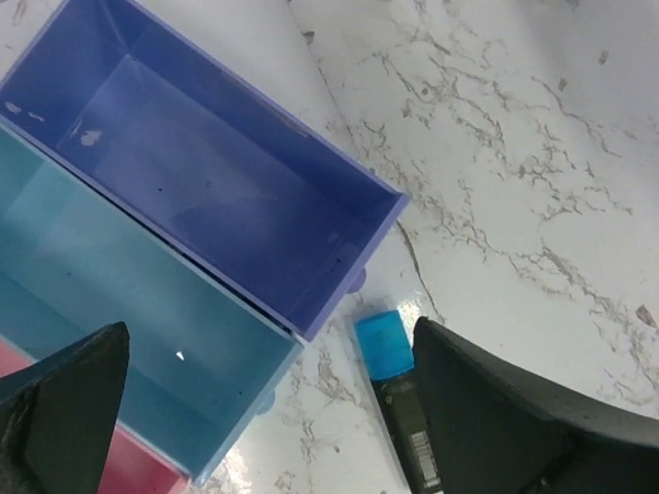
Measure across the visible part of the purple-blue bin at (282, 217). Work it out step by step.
Actual span: about 16.8 cm
Opposite edges: (35, 39), (359, 272)
Apparent span = sqrt((359 - 35)^2 + (272 - 39)^2) = 399 px
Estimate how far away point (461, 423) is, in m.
0.110
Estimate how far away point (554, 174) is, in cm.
28.5
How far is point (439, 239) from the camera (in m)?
0.285
